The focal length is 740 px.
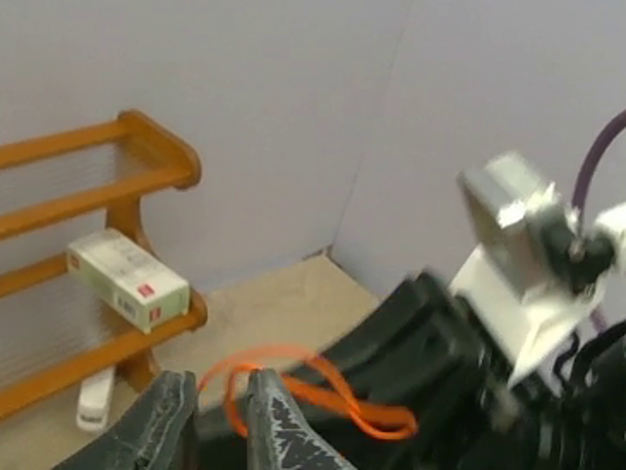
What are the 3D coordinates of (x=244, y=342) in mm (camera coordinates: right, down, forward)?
(-86, 133, 905)

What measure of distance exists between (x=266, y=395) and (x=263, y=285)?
0.885m

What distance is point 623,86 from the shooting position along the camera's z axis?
0.780 meters

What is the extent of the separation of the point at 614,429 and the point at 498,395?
73 millimetres

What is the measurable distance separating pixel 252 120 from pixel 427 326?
619 millimetres

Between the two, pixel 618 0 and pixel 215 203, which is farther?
pixel 215 203

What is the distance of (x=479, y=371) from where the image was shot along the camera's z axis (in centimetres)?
26.2

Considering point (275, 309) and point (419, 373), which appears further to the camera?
point (275, 309)

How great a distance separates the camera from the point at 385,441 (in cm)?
27.4

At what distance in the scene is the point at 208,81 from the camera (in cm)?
77.6

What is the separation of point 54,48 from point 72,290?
0.228 metres

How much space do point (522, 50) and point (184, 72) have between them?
1.249ft

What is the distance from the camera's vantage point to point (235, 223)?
0.943 meters

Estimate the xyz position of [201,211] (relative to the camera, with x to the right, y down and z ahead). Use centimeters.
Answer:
(-13.6, -2.7, 88.3)

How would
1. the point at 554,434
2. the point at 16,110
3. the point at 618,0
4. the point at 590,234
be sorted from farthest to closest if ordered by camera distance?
the point at 618,0, the point at 16,110, the point at 554,434, the point at 590,234

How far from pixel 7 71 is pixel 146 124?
124mm

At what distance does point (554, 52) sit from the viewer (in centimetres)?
82.5

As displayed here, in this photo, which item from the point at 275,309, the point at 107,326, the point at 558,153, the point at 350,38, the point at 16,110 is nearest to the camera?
the point at 16,110

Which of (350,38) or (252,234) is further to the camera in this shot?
(252,234)

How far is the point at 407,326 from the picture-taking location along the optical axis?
28.2 cm

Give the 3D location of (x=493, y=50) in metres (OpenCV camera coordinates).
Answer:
(0.207, -0.213, 0.879)

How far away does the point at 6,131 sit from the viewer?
642 millimetres

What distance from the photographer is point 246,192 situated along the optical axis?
920 mm
